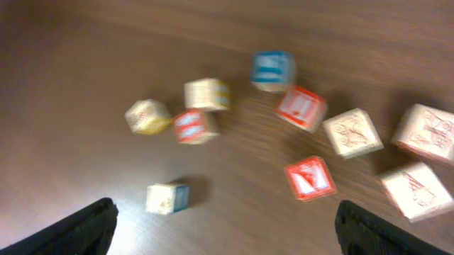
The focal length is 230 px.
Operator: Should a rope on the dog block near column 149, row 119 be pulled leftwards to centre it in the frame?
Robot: no
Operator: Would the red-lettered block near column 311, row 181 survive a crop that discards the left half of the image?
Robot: yes
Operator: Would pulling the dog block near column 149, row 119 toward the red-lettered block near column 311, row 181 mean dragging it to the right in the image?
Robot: yes
